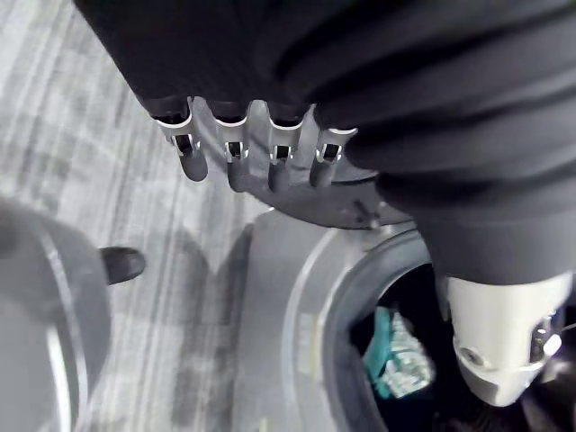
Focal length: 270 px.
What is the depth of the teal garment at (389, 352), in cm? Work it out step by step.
Actual span ~ 8.5 cm
Edge pixels: (364, 366), (416, 339)
Span in pixels = sqrt((416 - 364)**2 + (366 - 339)**2) = 59 px
Distance from the camera = focal length * actual span / span in pixels = 270 * 8.5 / 59 = 38.9 cm
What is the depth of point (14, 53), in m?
0.473
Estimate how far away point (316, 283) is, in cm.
43.5
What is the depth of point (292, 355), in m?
0.443
